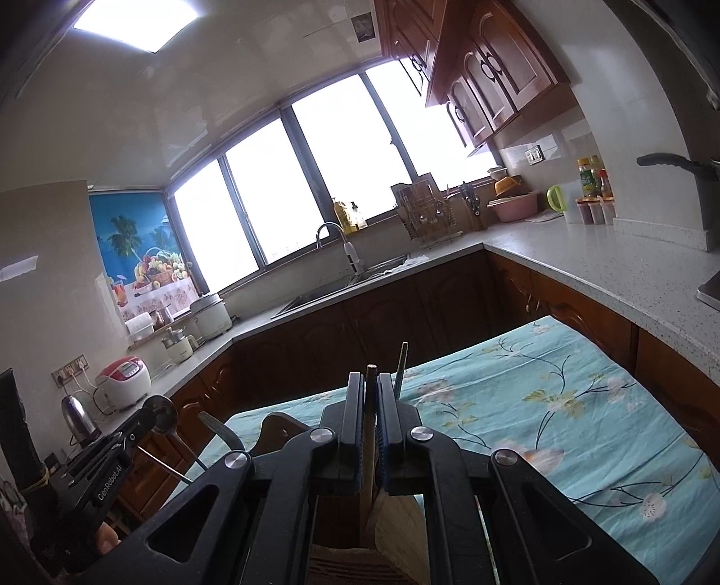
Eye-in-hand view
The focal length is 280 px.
How far is point (x=582, y=332) located from the cloth-covered bench at (x=563, y=405)? Round it. ~1 foot
Let me check the distance from point (x=174, y=290) to point (x=143, y=304). Round it. ~1 foot
Taking depth into account, what's the distance between point (x=399, y=74) and point (x=497, y=143)? Round it. ~3 feet
Where along the depth axis is point (x=497, y=143), counting from the camera? Round it. ~4 feet
how far between point (x=251, y=310) and point (x=437, y=439)
Round it. ~7 feet
Verify: point (x=399, y=74) has smaller depth from the camera than the cloth-covered bench at (x=563, y=405). (Y/N) N
